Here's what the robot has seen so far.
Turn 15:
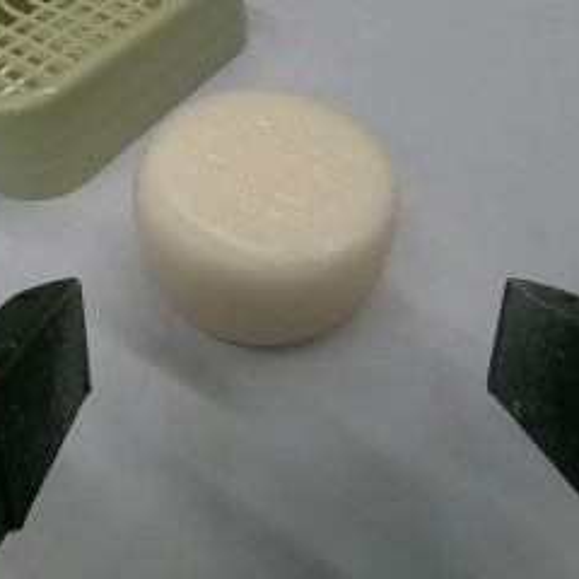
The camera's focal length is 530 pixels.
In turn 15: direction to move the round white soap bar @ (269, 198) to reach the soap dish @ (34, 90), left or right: left
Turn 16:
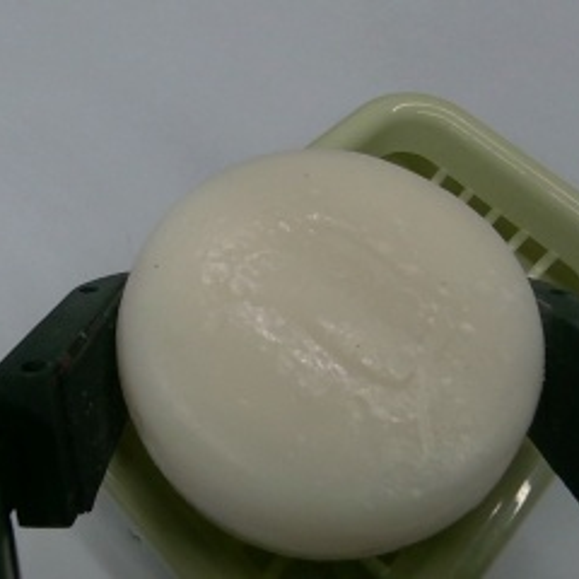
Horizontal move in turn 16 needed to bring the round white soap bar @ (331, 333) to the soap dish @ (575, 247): right.
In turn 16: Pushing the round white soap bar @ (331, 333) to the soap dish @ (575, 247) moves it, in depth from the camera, farther
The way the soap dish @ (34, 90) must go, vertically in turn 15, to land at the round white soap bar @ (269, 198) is down.
